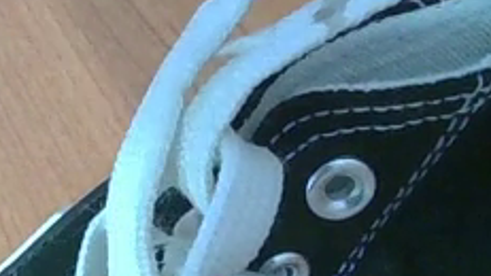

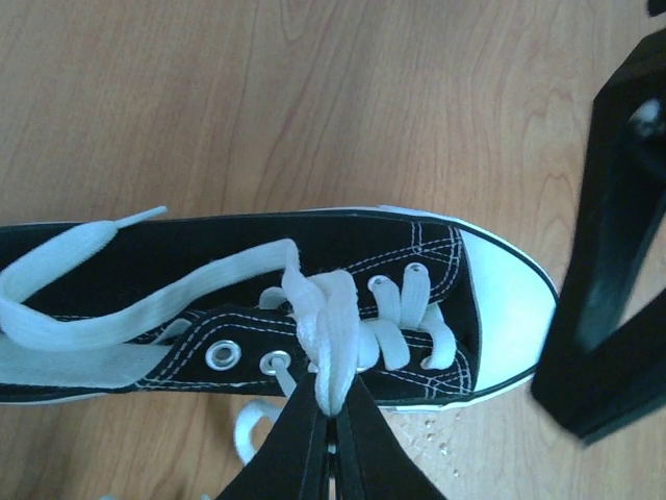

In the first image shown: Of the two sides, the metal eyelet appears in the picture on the right.
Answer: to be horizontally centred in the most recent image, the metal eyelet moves right.
